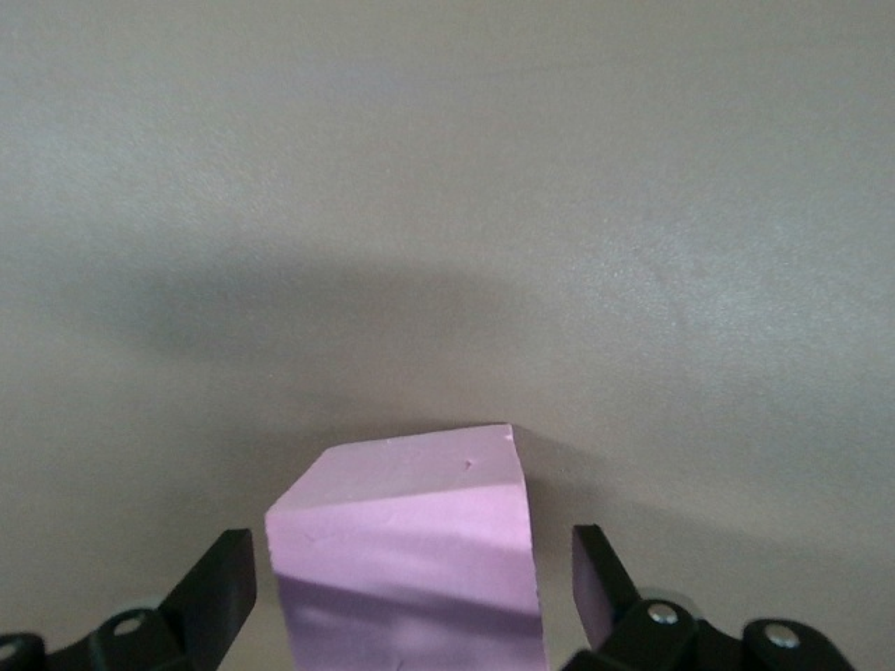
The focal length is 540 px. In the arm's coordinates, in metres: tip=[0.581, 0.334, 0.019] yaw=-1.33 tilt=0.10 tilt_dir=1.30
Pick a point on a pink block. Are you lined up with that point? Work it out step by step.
Pink block: at (406, 554)
Where the gripper would land: (415, 534)
Offset right in the picture ≈ 0.003 m
Offset up in the picture ≈ 0.013 m (as if seen from straight overhead; perspective puts the point's pixel below the landing spot)
Picture right, in the arm's axes = (cos(yaw), sin(yaw)) = (cos(-1.33), sin(-1.33)) = (0.238, -0.971)
Picture up, in the arm's axes = (-sin(yaw), cos(yaw)) = (0.971, 0.238)
Move = offset right × picture right + offset up × picture up = 0.003 × (0.238, -0.971) + 0.013 × (0.971, 0.238) = (0.013, 0.000) m
Goal = tip + move = (0.581, 0.334) + (0.013, 0.000) = (0.594, 0.334) m
Distance to move = √(0.013² + 0.000²) = 0.013 m
Lined up (within 0.02 m)? 0.013 < 0.02, so yes
